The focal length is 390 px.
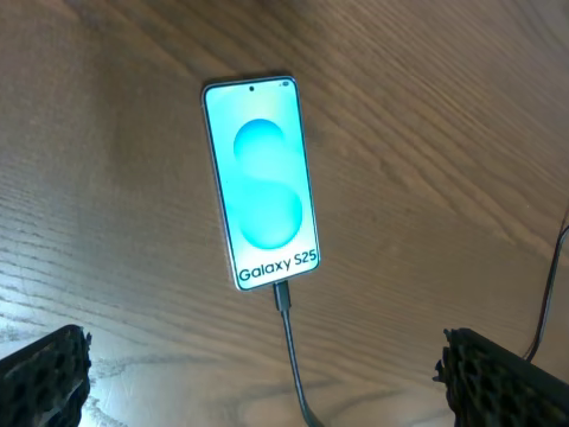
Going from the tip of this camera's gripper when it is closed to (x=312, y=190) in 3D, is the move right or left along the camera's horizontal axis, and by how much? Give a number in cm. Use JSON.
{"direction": "right", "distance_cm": 2.7}

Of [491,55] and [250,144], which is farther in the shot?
[491,55]

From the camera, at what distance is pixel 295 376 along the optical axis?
31.7cm

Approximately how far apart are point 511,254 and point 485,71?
0.634 feet

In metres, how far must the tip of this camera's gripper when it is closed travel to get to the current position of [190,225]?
0.179

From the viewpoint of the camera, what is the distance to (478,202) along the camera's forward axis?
38.9 cm

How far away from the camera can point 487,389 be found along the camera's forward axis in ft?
0.268

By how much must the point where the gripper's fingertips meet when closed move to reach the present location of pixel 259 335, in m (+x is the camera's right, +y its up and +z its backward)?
(-0.014, -0.060, -0.203)

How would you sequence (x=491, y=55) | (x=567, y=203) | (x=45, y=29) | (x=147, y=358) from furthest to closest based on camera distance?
1. (x=567, y=203)
2. (x=491, y=55)
3. (x=147, y=358)
4. (x=45, y=29)

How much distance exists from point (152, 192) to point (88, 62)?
3.38 inches

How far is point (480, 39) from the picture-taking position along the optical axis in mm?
361

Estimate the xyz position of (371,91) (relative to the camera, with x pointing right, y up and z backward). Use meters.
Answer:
(0.070, 0.098, -0.315)

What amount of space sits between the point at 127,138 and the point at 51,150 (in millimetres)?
44

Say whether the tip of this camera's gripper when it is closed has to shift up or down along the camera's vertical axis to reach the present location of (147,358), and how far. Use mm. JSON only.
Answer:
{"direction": "down", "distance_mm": 67}

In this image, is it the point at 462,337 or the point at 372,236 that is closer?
the point at 462,337

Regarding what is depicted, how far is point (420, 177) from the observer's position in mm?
351

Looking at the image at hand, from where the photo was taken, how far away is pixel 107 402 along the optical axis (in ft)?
0.827

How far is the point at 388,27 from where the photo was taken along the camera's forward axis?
314mm

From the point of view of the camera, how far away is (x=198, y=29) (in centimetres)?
24.8

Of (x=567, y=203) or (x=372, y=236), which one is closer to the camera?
(x=372, y=236)

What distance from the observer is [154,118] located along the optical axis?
24.2 cm

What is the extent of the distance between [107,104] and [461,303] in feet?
1.208

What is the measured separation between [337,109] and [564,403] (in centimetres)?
26.4

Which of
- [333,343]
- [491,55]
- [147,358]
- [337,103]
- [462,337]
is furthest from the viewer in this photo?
[491,55]

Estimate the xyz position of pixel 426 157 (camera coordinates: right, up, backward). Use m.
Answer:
(0.126, 0.050, -0.351)

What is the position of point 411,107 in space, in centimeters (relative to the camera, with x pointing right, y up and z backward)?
(10.9, 9.1, -33.6)

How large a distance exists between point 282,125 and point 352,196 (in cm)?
8.8
